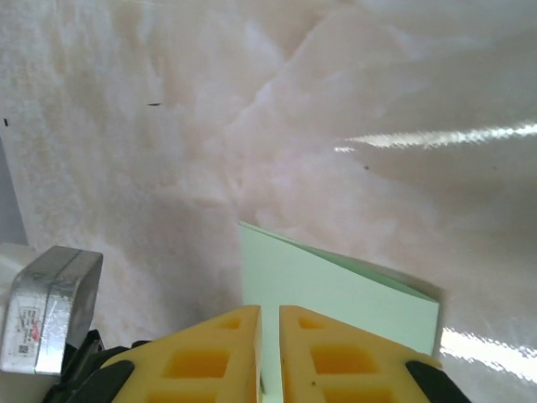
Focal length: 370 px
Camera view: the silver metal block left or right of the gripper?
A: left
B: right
A

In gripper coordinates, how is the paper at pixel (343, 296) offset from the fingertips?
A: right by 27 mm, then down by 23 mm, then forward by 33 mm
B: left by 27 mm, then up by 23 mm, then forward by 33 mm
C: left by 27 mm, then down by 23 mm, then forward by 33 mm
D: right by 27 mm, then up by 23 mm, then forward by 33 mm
A

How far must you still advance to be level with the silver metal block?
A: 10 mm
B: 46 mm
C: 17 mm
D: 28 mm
D

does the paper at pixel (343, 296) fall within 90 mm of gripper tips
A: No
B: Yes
B

